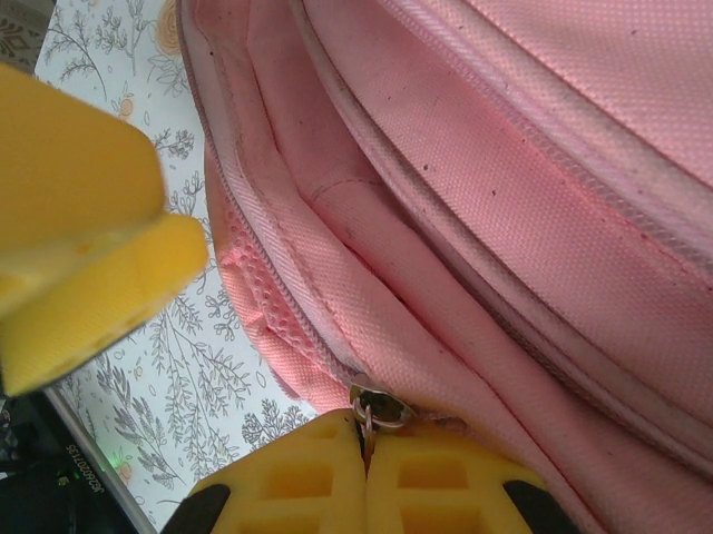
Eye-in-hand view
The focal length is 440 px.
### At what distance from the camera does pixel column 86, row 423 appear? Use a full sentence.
From where the picture was taken, pixel column 86, row 423 is about 30 cm away.

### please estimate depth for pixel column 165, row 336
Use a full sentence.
Pixel column 165, row 336 appears at a camera distance of 27 cm.

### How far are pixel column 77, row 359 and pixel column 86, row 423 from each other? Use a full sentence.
The segment joining pixel column 77, row 359 and pixel column 86, row 423 has a length of 23 cm.

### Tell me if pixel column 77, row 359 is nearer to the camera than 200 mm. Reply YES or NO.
YES.

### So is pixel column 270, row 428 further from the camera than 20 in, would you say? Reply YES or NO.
NO.

